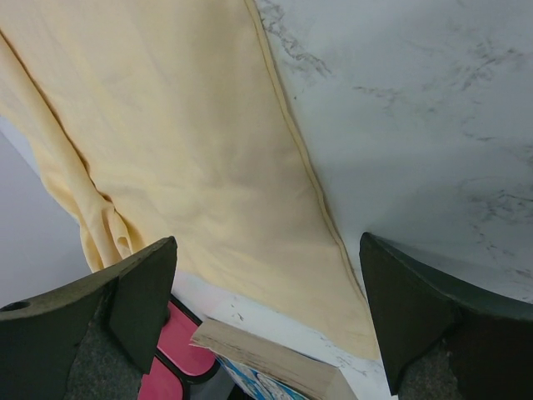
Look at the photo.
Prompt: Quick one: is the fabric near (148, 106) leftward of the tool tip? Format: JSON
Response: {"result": true}

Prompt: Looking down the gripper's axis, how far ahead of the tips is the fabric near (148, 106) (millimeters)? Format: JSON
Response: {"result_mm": 85}

